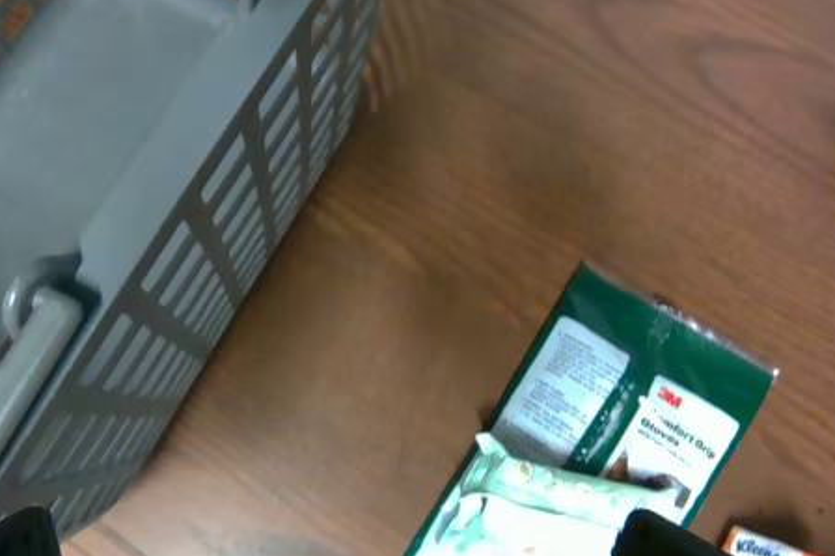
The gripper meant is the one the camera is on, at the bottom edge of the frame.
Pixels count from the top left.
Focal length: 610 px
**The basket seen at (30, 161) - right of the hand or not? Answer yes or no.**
No.

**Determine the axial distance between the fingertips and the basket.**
Approximately 0.340 m.

